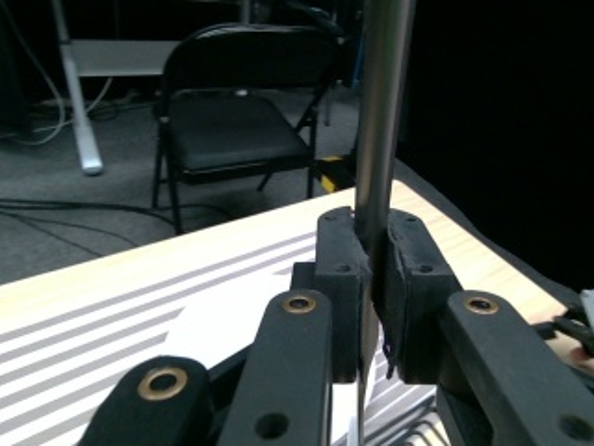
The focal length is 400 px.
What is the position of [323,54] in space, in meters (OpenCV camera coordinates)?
(0.072, -0.436, 1.042)

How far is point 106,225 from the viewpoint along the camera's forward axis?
4.907ft

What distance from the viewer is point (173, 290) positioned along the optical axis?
0.462 m

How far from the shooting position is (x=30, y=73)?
1.958 metres

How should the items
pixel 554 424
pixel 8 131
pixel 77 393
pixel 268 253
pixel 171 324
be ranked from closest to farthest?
1. pixel 554 424
2. pixel 77 393
3. pixel 171 324
4. pixel 268 253
5. pixel 8 131

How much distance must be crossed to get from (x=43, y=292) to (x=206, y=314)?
0.172 meters

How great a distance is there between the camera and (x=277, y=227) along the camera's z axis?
564 mm

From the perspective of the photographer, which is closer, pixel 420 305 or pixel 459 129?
pixel 420 305

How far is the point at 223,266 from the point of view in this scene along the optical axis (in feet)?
1.634

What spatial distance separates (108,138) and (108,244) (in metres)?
0.738

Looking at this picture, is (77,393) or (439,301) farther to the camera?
(77,393)

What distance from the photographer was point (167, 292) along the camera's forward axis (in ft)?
1.504

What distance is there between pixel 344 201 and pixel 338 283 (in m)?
0.564

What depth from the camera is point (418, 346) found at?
0.259ft

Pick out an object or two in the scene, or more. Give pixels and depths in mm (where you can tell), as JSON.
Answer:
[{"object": "long metal knife", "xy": [385, 112]}, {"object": "black folding chair", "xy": [227, 119], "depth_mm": 1252}]

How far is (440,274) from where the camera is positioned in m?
0.075

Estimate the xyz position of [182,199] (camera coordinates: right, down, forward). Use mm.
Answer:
(-446, -92, 1643)

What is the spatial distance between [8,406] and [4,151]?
177.5 centimetres
